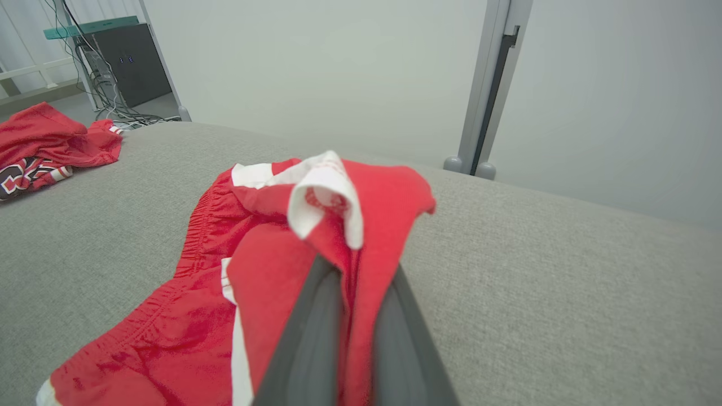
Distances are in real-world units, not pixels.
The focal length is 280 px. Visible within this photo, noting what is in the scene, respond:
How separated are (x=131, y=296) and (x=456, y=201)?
295mm

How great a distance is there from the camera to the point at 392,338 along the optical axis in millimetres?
59

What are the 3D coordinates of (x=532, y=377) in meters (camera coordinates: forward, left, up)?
(0.150, -0.098, -0.101)

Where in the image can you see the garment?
[265, 271]

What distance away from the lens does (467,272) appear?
209mm

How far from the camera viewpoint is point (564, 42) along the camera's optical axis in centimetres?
42.2

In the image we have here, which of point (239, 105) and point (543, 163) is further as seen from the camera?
point (239, 105)

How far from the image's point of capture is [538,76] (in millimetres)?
464

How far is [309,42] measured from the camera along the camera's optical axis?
623 millimetres

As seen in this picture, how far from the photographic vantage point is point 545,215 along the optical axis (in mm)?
273

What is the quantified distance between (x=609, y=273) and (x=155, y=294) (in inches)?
13.35

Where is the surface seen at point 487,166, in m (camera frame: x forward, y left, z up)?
(0.591, -0.278, 0.073)

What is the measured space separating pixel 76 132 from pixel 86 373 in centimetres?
37.4

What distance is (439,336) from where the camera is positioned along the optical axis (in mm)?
170

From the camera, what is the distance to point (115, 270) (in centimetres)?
21.9

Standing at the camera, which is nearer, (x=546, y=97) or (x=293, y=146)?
(x=293, y=146)

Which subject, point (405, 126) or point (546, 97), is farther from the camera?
point (405, 126)

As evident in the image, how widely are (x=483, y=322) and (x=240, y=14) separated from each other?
2.692 feet
